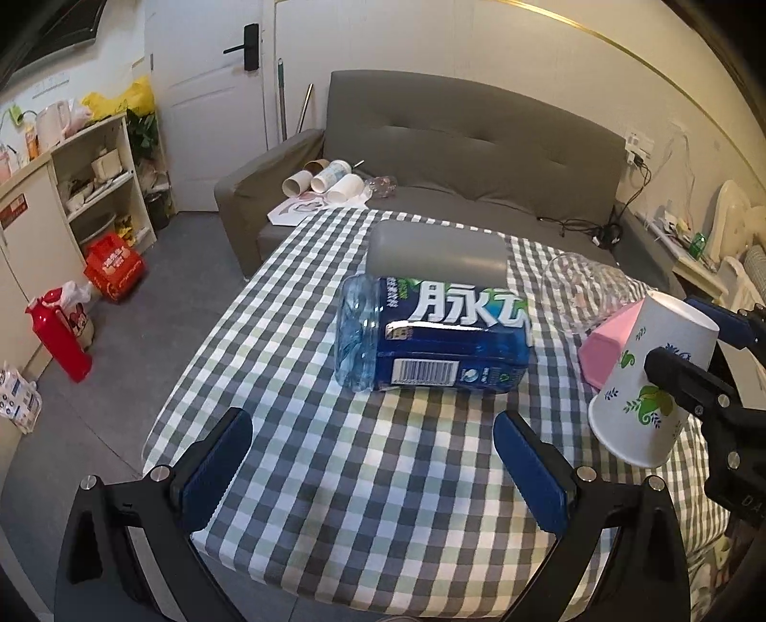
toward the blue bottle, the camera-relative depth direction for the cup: closer
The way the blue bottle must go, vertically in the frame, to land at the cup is up.
